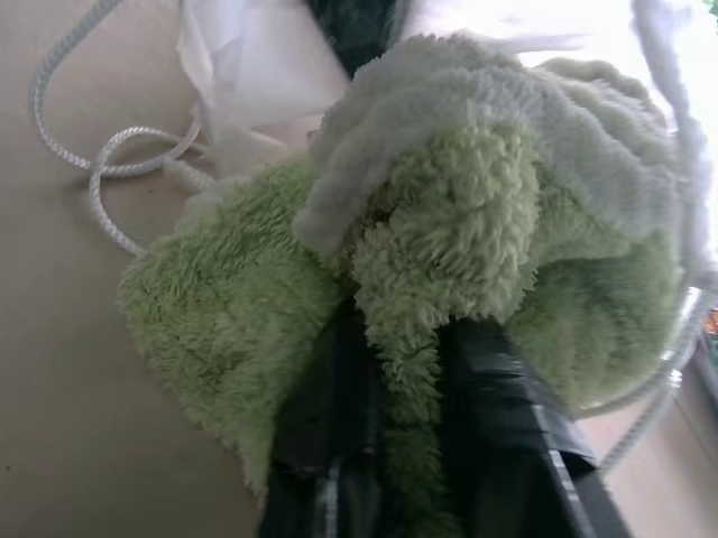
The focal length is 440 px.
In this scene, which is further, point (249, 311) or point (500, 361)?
point (249, 311)

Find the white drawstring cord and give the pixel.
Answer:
[107,163]

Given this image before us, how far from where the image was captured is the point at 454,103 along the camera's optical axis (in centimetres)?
6.5

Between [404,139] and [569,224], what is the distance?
33mm

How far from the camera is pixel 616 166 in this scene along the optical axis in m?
0.076

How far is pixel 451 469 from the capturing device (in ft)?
0.208

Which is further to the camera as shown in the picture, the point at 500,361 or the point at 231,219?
the point at 231,219

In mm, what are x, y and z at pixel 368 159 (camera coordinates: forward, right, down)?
(68, 2, -17)

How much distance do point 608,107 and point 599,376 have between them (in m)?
0.055

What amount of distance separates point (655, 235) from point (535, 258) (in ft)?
0.079

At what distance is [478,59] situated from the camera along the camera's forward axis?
7.3 cm

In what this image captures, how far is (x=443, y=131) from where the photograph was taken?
0.209 ft

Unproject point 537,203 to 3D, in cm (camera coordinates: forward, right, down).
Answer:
(7.1, 3.0, -1.1)

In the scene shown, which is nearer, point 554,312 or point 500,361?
point 500,361

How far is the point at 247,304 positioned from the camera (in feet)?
0.286

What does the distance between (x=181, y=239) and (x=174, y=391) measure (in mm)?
31

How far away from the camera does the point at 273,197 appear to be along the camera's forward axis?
0.310 feet

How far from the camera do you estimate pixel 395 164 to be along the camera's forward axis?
0.216 ft
